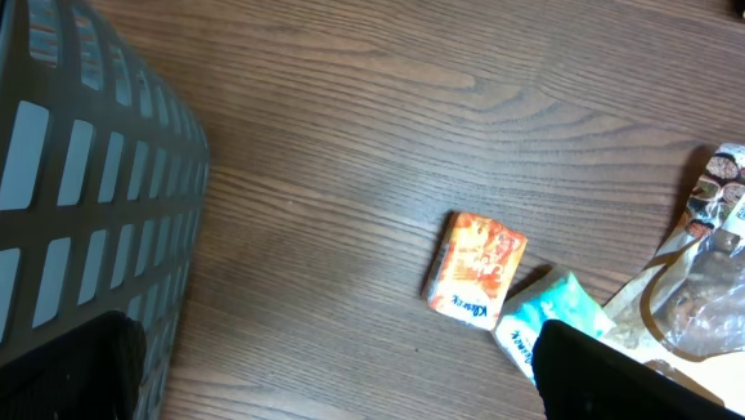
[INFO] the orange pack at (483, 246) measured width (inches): 2.2
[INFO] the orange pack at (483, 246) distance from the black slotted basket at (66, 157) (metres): 0.268
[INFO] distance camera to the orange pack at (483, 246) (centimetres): 30.6
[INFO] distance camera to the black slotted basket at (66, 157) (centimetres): 11.9
